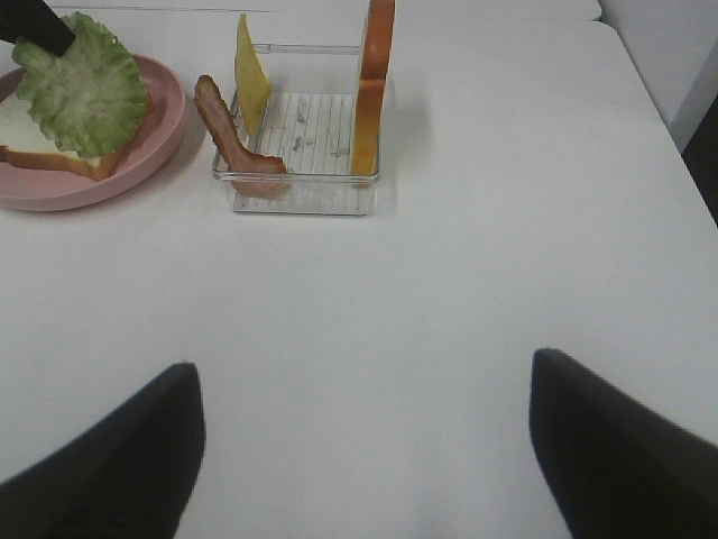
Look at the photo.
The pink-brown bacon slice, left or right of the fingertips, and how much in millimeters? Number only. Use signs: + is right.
-106
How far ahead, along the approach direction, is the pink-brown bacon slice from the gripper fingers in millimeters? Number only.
350
